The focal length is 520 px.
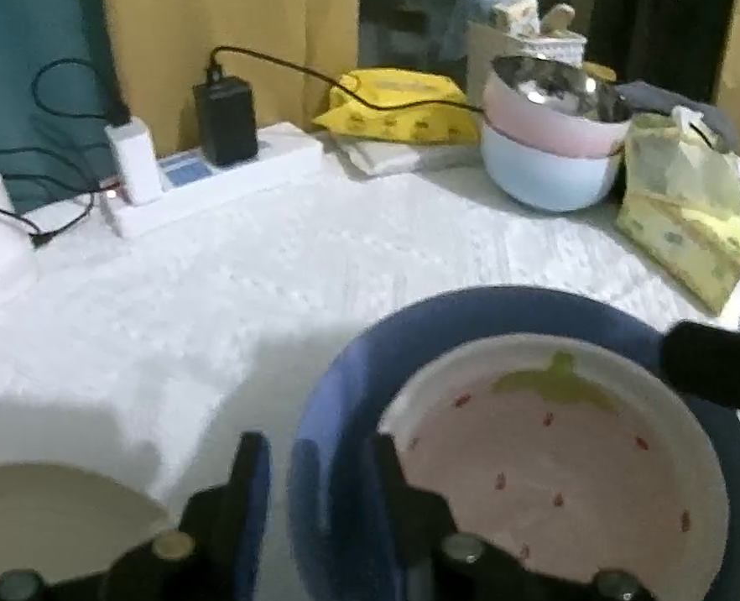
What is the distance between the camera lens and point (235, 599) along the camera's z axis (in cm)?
6.8

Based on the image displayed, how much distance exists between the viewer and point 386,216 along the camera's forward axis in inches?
15.62

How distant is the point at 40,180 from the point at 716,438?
1.626ft

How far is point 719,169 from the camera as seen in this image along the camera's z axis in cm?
29.7

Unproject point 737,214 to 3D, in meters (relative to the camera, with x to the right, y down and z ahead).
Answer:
(0.272, -0.065, 0.306)

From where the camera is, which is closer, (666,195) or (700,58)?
(666,195)

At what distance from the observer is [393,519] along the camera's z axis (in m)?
0.088

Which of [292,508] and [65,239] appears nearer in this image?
[292,508]

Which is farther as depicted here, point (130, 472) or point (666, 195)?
point (666, 195)

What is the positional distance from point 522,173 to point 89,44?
1.219ft

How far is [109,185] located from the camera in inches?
15.03

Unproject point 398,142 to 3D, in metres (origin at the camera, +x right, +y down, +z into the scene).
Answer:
(0.027, -0.142, 0.451)

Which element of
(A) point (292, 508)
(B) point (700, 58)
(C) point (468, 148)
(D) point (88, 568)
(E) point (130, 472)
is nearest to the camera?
(A) point (292, 508)

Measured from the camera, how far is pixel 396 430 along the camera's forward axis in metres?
0.154

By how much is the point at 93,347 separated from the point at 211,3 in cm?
28.0

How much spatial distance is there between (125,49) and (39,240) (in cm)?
17.1

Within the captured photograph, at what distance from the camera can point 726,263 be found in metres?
0.295

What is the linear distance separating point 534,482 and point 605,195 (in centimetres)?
31.2

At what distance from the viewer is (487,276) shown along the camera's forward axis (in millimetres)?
344

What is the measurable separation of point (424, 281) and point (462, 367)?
0.536 feet

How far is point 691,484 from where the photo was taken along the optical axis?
14.4 centimetres

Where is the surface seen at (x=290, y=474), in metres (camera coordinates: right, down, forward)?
(-0.022, 0.050, 0.141)

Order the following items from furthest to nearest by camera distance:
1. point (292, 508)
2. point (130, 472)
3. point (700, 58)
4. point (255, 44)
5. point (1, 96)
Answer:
point (700, 58) → point (255, 44) → point (1, 96) → point (130, 472) → point (292, 508)
